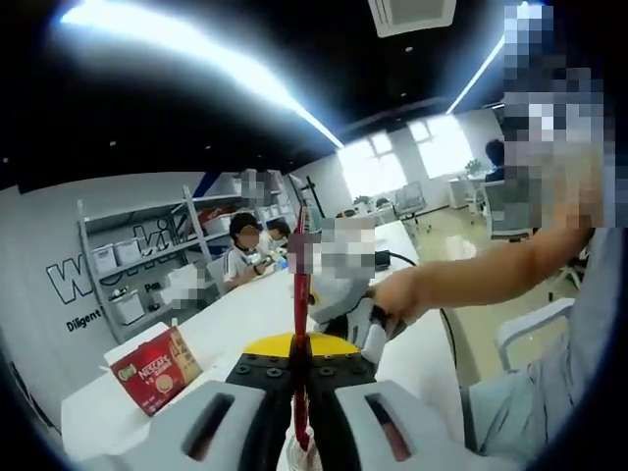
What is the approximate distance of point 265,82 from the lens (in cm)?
175.0

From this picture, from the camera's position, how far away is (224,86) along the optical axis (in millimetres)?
1756

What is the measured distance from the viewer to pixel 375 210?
349.1 cm

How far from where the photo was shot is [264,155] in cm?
433.9

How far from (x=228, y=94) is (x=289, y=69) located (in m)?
0.809

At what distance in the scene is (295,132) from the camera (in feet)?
12.643

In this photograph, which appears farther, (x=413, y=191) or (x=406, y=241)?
(x=413, y=191)

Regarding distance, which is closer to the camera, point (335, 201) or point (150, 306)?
point (150, 306)

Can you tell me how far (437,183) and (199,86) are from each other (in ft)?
18.181

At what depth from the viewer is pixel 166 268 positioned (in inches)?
94.19

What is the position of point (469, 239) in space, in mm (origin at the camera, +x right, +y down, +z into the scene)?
(2647, 29, 2618)

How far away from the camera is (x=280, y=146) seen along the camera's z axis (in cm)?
422.3

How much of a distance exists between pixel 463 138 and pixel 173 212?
22.239 feet

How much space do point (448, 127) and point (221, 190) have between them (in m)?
5.864

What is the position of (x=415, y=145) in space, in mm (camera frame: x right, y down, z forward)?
(2833, -2425, 4503)

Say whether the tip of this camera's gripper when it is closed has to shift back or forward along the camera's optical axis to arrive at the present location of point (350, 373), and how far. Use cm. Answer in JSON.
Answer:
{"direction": "back", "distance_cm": 5.6}

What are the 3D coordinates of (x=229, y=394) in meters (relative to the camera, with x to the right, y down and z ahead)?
(-0.026, 0.053, 0.051)

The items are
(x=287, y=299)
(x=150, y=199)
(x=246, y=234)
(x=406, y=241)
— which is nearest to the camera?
(x=287, y=299)

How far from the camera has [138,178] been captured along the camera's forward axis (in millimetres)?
2204

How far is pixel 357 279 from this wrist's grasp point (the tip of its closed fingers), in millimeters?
105

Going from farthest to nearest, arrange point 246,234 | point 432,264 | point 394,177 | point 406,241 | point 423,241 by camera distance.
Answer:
point 394,177, point 423,241, point 246,234, point 406,241, point 432,264

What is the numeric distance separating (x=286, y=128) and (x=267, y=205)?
1.767 metres

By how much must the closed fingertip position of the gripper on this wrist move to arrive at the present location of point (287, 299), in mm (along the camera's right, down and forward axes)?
(-84, 221, 759)

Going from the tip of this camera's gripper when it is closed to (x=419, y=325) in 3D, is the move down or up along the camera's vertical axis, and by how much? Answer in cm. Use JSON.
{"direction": "down", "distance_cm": 15.2}

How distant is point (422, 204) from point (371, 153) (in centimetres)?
194.2

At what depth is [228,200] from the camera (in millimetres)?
3398

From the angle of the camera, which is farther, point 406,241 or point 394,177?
point 394,177
